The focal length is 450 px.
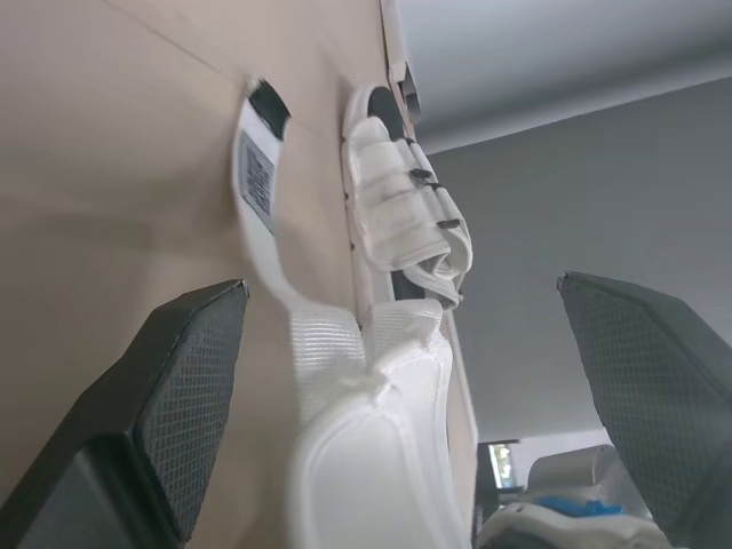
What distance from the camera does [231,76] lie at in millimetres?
186

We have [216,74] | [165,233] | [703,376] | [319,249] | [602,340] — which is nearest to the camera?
[703,376]

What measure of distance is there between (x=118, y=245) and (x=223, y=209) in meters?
0.050

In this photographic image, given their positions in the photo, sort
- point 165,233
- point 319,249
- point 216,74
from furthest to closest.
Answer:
point 319,249 → point 216,74 → point 165,233

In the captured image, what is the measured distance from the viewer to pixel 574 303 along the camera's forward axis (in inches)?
3.86

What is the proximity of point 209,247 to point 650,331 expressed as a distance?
4.79 inches

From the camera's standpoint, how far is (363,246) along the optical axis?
27.5 centimetres

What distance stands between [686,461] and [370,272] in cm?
21.3

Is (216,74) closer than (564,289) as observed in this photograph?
No

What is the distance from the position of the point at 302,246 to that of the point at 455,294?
0.159 metres

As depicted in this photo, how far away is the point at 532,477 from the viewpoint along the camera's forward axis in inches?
9.57

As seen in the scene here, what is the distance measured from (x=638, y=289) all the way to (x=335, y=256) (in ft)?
0.641

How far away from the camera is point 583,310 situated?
9.4 cm

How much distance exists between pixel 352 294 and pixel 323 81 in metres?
0.163

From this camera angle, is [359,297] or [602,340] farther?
[359,297]

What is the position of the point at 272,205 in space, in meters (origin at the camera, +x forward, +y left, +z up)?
(0.191, 0.041, 0.028)

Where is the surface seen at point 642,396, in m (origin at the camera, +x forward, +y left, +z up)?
(0.074, -0.045, -0.021)

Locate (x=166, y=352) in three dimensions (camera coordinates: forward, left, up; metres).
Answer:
(0.066, 0.030, -0.012)

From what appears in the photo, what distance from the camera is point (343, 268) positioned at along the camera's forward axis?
27.1 centimetres

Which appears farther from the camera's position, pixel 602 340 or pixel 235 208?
pixel 235 208

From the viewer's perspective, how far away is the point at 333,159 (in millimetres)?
298

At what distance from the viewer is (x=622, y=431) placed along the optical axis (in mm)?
80

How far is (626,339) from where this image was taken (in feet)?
0.259
